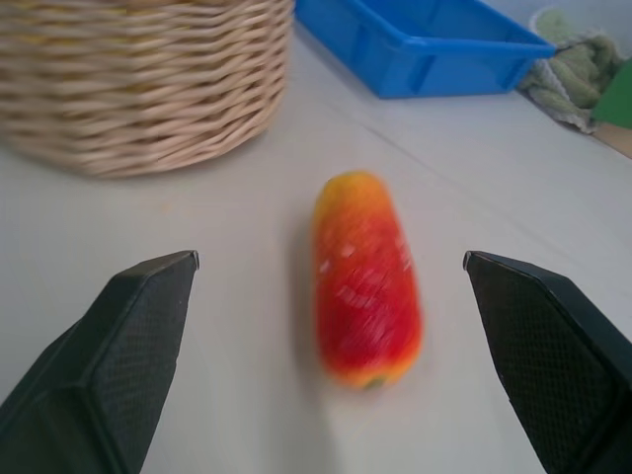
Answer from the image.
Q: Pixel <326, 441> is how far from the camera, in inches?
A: 6.1
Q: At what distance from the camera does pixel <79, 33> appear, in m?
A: 0.152
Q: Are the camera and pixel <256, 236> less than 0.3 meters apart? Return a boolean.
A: True
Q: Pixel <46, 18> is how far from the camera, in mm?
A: 148
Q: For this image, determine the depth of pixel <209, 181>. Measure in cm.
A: 23.6
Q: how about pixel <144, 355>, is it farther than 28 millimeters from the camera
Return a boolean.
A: True
